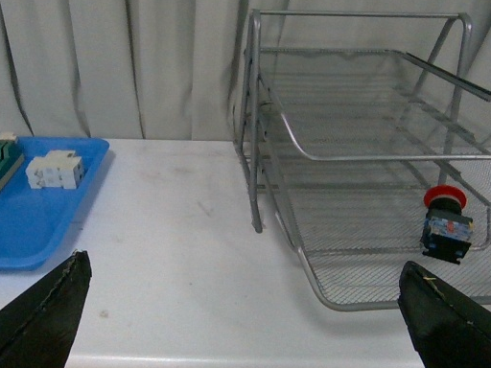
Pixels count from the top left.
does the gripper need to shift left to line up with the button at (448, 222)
no

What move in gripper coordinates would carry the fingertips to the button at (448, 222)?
20.4 cm to the right / 13.0 cm down / 18.8 cm forward

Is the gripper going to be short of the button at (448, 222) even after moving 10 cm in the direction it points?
yes

